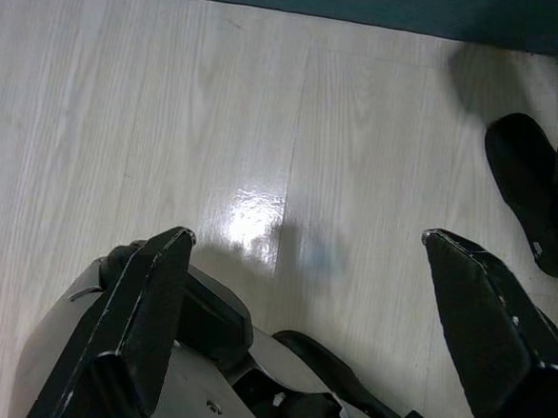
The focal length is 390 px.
(1) By what amount is point (387, 306) deeper than point (131, 300)? Use mm. Roughly is fine. Return JSON.
Solution: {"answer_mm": 381}
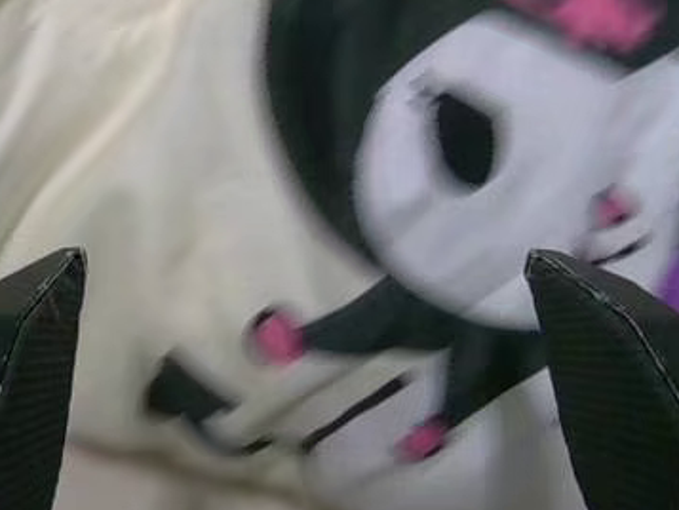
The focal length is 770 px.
(2) By what amount is point (339, 56) deeper than point (670, 318)? Use mm. Roughly is fine. Return JSON.
Solution: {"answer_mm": 65}
